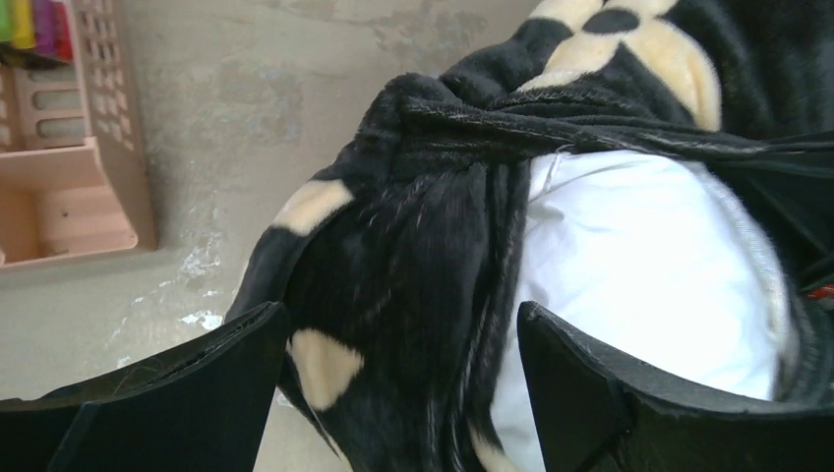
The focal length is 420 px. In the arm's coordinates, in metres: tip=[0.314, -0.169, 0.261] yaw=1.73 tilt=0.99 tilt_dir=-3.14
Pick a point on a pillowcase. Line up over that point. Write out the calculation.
Pillowcase: at (413, 265)
Spot straight below the gripper: (386, 309)
Gap right in the image ≈ 0.011 m
Gap up in the image ≈ 0.018 m
Image right, in the arm's axes = (cos(yaw), sin(yaw)) = (cos(1.73), sin(1.73)) = (-0.159, 0.987)
Image up, in the arm's axes = (-sin(yaw), cos(yaw)) = (-0.987, -0.159)
Move = gap right × image right + gap up × image up = 0.011 × (-0.159, 0.987) + 0.018 × (-0.987, -0.159) = (-0.020, 0.008) m
Target = tip + move = (0.314, -0.169) + (-0.020, 0.008) = (0.294, -0.161) m
Distance to move = √((-0.020)² + 0.008²) = 0.022 m
Lined up already (within 0.02 m)? 0.022 ≥ 0.02, so no
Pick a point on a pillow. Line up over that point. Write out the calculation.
Pillow: at (650, 265)
Spot straight below the gripper: (386, 309)
Gap right in the image ≈ 0.113 m
Gap up in the image ≈ 0.019 m
Image right, in the arm's axes = (cos(yaw), sin(yaw)) = (cos(1.73), sin(1.73)) = (-0.159, 0.987)
Image up, in the arm's axes = (-sin(yaw), cos(yaw)) = (-0.987, -0.159)
Move = gap right × image right + gap up × image up = 0.113 × (-0.159, 0.987) + 0.019 × (-0.987, -0.159) = (-0.037, 0.109) m
Target = tip + move = (0.314, -0.169) + (-0.037, 0.109) = (0.277, -0.060) m
Distance to move = √((-0.037)² + 0.109²) = 0.115 m
Lined up already (within 0.02 m)? 0.115 ≥ 0.02, so no
